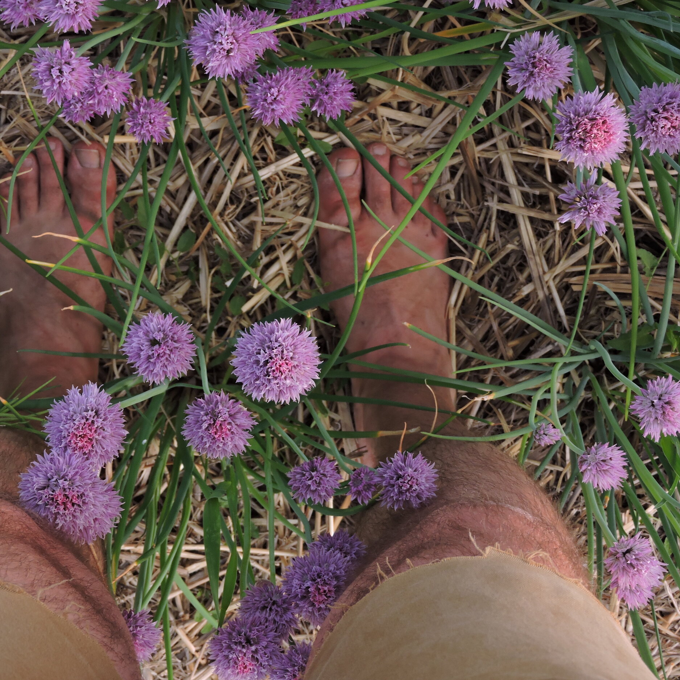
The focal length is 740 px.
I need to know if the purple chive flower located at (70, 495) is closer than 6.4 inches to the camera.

no

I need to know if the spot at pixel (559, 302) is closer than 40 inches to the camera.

yes

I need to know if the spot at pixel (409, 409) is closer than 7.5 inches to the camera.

no

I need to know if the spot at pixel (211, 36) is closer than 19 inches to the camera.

yes

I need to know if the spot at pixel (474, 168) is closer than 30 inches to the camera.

yes

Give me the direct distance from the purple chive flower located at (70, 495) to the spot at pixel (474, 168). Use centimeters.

They're about 32 centimeters apart.

